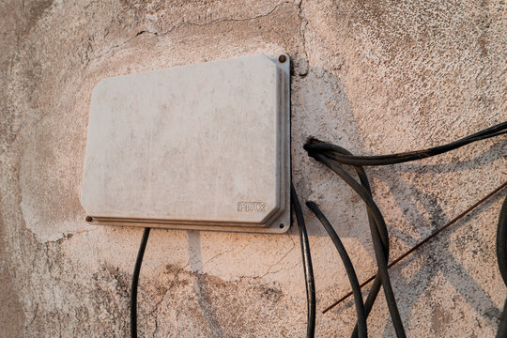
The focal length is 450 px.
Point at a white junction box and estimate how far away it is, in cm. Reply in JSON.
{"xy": [192, 146], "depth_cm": 60.0}
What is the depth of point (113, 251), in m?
0.704
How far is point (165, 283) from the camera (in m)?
0.660
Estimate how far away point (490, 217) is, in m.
0.517
